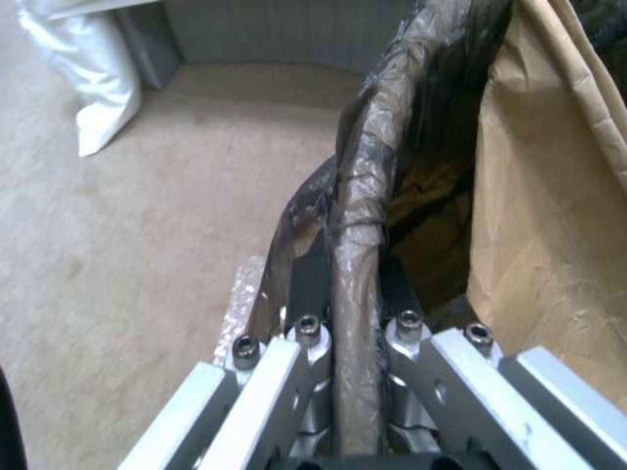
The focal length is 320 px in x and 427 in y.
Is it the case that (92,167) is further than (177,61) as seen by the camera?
No

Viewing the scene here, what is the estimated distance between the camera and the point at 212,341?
521 mm

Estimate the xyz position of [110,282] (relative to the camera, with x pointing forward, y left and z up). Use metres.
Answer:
(0.579, 0.371, -0.060)

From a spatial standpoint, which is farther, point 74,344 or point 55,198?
point 55,198

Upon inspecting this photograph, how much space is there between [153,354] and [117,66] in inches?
19.37

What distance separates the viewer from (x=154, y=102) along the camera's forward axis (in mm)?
781

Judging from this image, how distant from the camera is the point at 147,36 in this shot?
2.375ft

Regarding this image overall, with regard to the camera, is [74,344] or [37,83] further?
[37,83]

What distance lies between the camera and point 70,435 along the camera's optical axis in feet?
1.543

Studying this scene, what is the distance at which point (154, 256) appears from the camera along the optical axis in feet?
1.956

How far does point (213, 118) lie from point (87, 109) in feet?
0.919

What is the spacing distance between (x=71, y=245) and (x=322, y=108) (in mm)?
559

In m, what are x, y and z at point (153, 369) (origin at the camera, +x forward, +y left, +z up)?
(0.506, 0.255, -0.157)

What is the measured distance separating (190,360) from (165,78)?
556 mm

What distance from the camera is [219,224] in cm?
61.7

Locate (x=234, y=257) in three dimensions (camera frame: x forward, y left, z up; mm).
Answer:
(586, 143, -26)

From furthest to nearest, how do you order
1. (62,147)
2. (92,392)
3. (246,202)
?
(62,147) > (246,202) > (92,392)

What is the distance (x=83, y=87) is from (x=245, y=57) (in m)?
0.364

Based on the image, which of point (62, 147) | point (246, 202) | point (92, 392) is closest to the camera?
point (92, 392)

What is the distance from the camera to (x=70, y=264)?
60.1 centimetres

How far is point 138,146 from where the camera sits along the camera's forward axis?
28.47 inches

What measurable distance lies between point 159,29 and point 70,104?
28.4cm

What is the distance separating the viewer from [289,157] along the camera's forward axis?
2.221 ft
